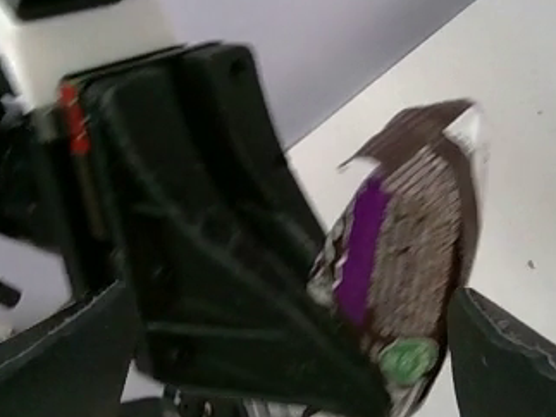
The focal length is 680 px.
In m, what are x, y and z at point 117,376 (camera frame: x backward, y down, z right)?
(-0.138, 0.034, -0.032)

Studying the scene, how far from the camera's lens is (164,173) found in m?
0.190

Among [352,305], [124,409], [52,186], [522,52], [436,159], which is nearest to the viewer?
[436,159]

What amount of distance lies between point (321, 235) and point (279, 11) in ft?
1.477

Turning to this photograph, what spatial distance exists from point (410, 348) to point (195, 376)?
73 millimetres

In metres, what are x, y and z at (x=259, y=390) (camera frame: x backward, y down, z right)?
(-0.206, 0.056, -0.006)

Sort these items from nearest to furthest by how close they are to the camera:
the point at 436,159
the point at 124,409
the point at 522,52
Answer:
the point at 436,159 → the point at 124,409 → the point at 522,52

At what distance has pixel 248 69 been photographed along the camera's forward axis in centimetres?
22.3

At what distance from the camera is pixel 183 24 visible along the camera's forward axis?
0.607 metres

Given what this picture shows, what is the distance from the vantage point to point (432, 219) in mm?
164

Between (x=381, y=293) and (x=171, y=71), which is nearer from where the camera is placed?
(x=381, y=293)

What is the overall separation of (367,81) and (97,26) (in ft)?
1.736

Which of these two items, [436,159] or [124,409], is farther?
[124,409]

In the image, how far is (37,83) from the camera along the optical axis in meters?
0.195

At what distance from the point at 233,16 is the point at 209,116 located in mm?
425

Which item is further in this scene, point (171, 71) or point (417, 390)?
point (171, 71)

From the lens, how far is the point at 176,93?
0.216 meters

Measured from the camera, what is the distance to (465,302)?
0.135 m

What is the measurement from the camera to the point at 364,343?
0.604 feet

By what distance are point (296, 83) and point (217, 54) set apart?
18.99 inches

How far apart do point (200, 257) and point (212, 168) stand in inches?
1.46

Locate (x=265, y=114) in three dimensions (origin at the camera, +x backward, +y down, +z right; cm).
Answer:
(-22.4, -3.1, -0.4)

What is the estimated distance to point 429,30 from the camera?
68.1 centimetres
